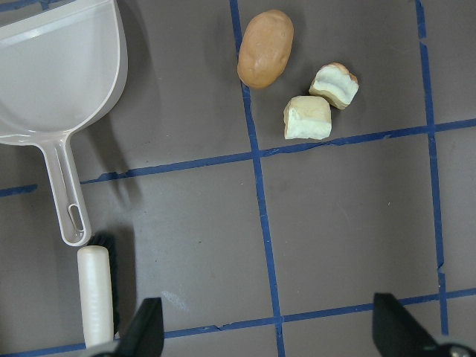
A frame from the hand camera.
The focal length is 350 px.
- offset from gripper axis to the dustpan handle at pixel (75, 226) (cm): left 20; down 2
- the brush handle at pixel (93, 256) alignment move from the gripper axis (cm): left 19; down 7
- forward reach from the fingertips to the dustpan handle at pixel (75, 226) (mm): 232
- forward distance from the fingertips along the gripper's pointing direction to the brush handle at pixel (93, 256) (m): 0.26
